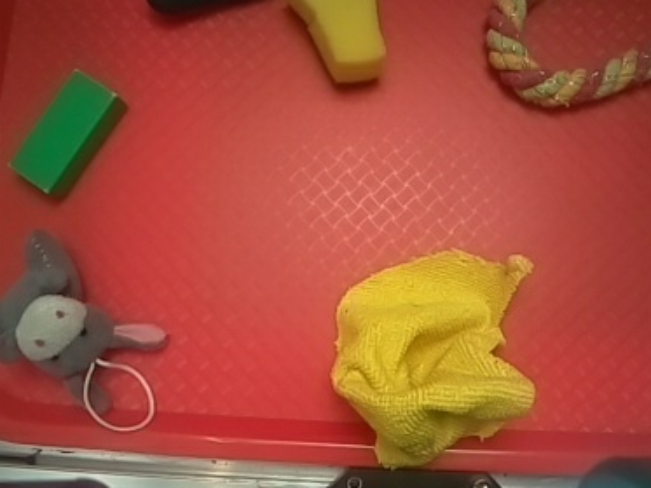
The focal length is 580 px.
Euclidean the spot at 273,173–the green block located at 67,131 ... 108 millimeters
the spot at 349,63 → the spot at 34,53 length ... 178 millimeters
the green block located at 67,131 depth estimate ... 299 millimeters
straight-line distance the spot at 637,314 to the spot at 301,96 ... 205 millimeters
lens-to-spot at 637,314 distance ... 281 millimeters
